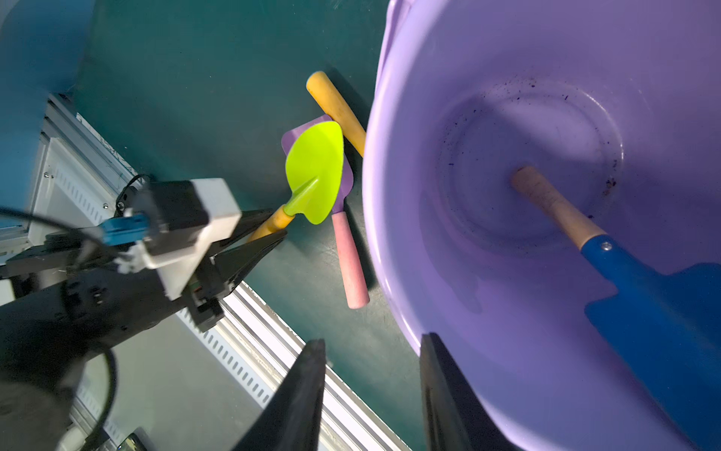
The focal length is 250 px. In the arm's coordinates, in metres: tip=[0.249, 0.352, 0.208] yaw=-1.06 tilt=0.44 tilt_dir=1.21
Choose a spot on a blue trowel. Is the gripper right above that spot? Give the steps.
Blue trowel: pixel (643, 297)
Going straight down, the gripper lands at: (413, 238)
Offset right in the picture ≈ 0.125 m
Offset up in the picture ≈ 0.007 m (measured parallel to the ground, though from here the point appears below the landing spot)
Picture right, in the arm's axes = (cos(yaw), sin(yaw)) = (cos(-1.06), sin(-1.06)) = (0.489, -0.872)
Picture up, in the arm's axes = (-sin(yaw), cos(yaw)) = (0.872, 0.489)
Move = offset right × picture right + offset up × picture up = 0.125 × (0.489, -0.872) + 0.007 × (0.872, 0.489) = (0.067, -0.106) m
Goal = tip + move = (0.249, 0.352) + (0.067, -0.106) = (0.316, 0.246) m
Length of the move = √(0.067² + (-0.106)²) = 0.125 m
Lined up (within 0.02 m)? 0.125 ≥ 0.02, so no
